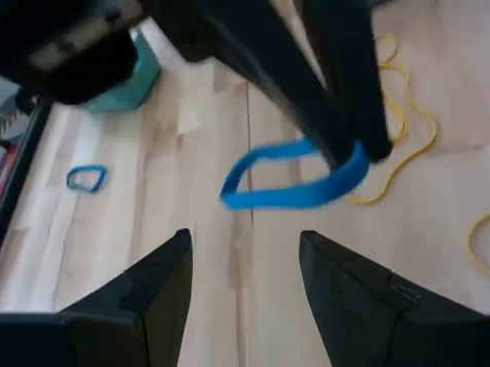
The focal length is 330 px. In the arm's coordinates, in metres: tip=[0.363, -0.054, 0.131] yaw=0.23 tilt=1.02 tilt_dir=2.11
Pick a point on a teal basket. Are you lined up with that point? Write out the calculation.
Teal basket: pixel (125, 97)
Going straight down, the gripper lands at: (330, 324)
Error right in the image ≈ -0.193 m
Error up in the image ≈ 0.279 m
Image right, in the arm's axes = (cos(yaw), sin(yaw)) = (cos(0.23), sin(0.23)) = (0.974, 0.228)
Image up, in the arm's axes = (-sin(yaw), cos(yaw)) = (-0.228, 0.974)
Move = error right × image right + error up × image up = -0.193 × (0.974, 0.228) + 0.279 × (-0.228, 0.974) = (-0.252, 0.228) m
Goal = tip + move = (0.363, -0.054) + (-0.252, 0.228) = (0.111, 0.174) m
Distance to move = √((-0.252)² + 0.228²) = 0.340 m
Lined up (within 0.02 m)? 0.340 ≥ 0.02, so no
